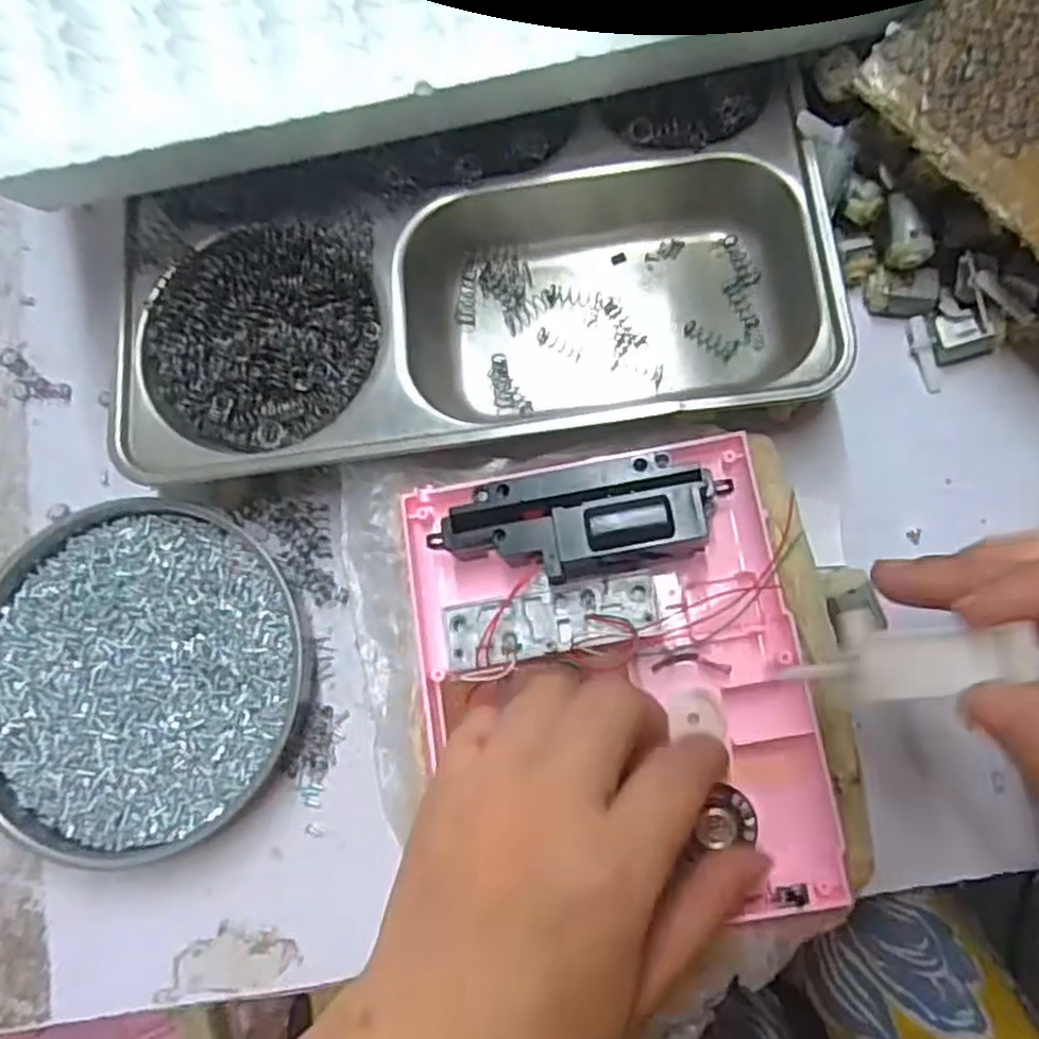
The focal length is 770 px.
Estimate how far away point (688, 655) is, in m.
0.254
